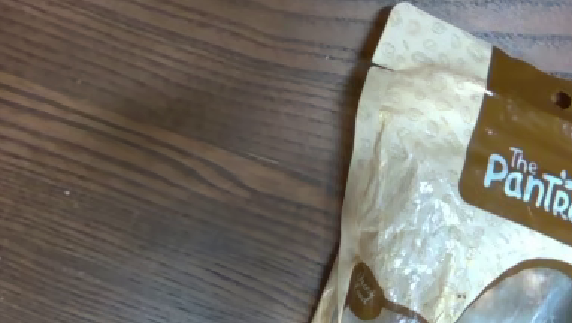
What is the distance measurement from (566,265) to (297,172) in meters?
0.113

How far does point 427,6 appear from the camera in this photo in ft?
0.653

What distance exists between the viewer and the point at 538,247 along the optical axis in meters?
0.181

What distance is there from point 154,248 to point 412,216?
11.8cm

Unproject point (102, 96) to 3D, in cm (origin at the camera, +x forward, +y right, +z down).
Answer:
(21.1, -7.9, -2.8)

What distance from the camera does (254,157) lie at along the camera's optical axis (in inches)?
8.35

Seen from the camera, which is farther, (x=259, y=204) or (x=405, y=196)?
(x=259, y=204)

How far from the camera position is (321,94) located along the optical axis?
20.7cm

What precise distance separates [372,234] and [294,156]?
0.164 feet

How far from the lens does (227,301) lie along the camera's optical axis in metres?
0.224

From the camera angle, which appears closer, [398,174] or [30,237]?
[398,174]

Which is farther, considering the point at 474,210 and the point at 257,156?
the point at 257,156

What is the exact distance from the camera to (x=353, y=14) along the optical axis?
7.91 inches

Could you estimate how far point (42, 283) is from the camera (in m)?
0.226

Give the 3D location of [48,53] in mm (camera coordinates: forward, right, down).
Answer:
(208, -101, -46)

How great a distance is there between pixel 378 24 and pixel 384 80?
31 millimetres

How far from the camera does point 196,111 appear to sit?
0.210 m

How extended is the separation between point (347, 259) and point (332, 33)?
9.2 centimetres

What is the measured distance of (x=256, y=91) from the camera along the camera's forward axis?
0.207 metres

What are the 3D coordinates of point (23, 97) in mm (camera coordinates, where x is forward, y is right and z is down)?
(212, -114, -28)

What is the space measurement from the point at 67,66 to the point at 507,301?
20.3 cm
